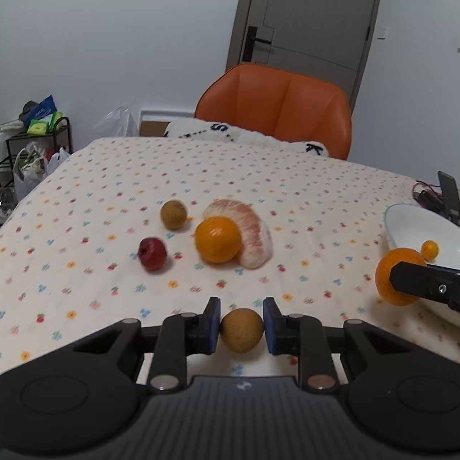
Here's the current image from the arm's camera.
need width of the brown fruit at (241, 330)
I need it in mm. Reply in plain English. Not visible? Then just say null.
About 24 mm, judging by the image.

